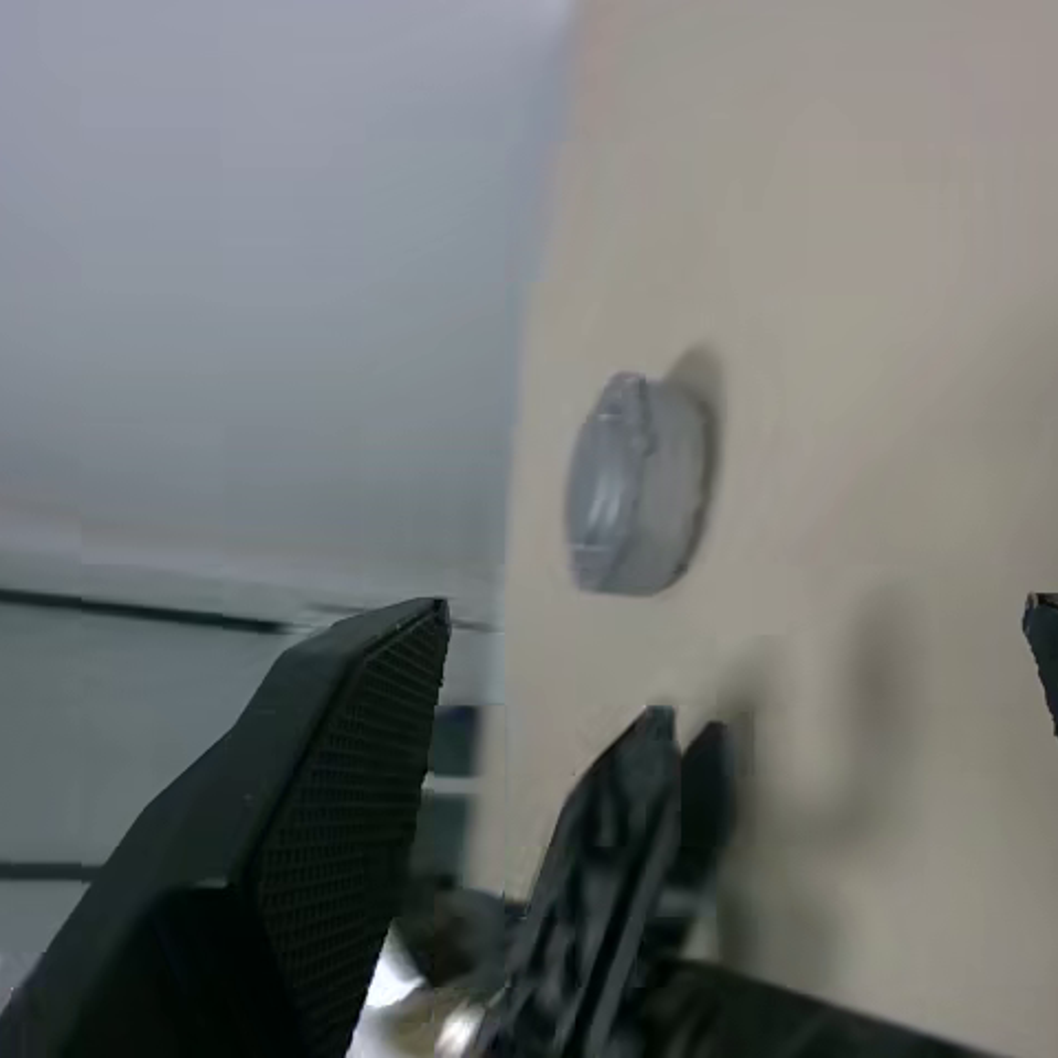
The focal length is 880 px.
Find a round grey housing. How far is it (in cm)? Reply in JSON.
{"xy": [638, 457], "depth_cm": 33.5}
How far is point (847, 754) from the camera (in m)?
0.23
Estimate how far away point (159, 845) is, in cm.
5.8
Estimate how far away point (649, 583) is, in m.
0.36
